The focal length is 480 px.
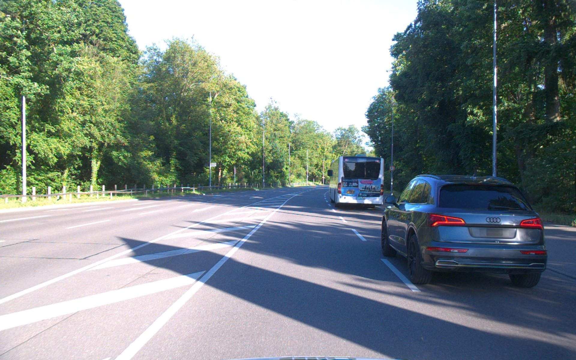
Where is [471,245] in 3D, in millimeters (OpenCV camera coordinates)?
(2305, 836, 6235)

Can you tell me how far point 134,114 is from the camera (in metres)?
39.2

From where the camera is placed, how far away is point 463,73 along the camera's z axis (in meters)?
29.1

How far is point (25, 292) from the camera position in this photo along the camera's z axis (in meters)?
6.41

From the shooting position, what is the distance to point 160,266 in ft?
28.2

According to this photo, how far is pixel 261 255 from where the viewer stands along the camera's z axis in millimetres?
10085

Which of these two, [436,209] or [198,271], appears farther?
[198,271]

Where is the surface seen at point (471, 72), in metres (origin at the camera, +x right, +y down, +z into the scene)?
(10.65, -5.96, 28.86)

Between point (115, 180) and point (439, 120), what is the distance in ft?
96.5

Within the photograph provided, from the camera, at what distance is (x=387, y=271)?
865 centimetres

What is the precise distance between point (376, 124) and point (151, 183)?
4232 cm

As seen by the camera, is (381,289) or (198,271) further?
(198,271)

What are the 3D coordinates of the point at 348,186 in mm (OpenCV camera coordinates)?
(3015, 477, 26115)

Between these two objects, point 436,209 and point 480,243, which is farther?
point 436,209

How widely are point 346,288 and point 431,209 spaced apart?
1690 mm

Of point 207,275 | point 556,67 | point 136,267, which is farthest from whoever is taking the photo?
point 556,67

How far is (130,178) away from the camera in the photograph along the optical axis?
45963mm

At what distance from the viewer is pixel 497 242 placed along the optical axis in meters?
6.18

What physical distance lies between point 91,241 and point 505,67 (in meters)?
19.4

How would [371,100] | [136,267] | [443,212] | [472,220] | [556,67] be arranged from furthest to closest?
[371,100], [556,67], [136,267], [443,212], [472,220]

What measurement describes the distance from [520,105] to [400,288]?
21728 millimetres

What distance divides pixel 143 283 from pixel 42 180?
3001 centimetres

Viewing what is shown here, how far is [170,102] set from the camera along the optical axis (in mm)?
56396
